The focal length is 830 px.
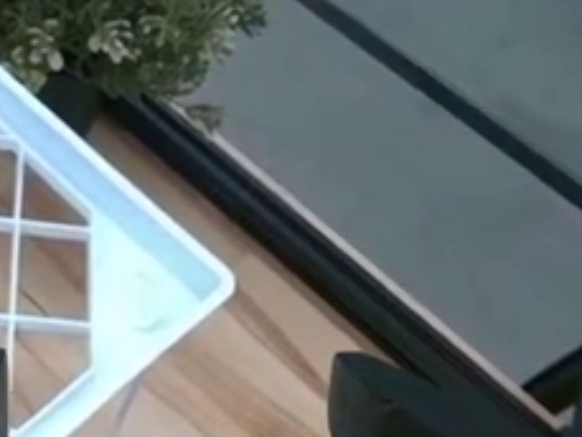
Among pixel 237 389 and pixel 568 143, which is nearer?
pixel 237 389

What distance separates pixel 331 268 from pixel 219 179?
8.1 cm

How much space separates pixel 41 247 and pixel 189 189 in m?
0.10

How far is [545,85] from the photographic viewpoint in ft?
7.05

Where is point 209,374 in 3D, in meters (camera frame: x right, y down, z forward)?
(-0.042, 0.080, 0.423)

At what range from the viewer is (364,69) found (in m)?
1.95

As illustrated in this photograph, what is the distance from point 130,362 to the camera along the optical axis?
240 mm

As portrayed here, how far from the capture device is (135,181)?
0.48 m

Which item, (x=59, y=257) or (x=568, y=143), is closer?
(x=59, y=257)

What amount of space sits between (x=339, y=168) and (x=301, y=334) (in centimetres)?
128.1

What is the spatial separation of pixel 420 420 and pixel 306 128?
1.69 meters

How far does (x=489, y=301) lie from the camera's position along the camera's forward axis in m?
1.66

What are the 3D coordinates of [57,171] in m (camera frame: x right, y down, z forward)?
(-0.083, -0.017, 0.285)

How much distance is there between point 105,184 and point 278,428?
19.1 cm

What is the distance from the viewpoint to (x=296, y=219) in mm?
485

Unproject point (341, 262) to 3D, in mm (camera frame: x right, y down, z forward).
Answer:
(25, 25, 479)

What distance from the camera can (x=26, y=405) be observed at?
37.4cm

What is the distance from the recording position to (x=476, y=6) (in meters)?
2.26

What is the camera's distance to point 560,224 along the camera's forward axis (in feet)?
6.13

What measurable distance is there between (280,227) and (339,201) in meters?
1.19
